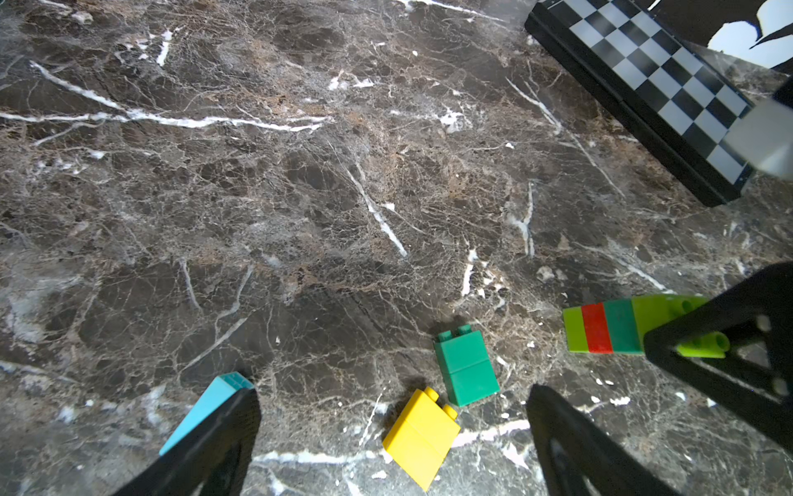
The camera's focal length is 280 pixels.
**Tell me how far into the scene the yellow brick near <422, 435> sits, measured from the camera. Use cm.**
17.1 cm or so.

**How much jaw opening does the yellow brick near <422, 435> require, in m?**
It's about 0.035 m across.

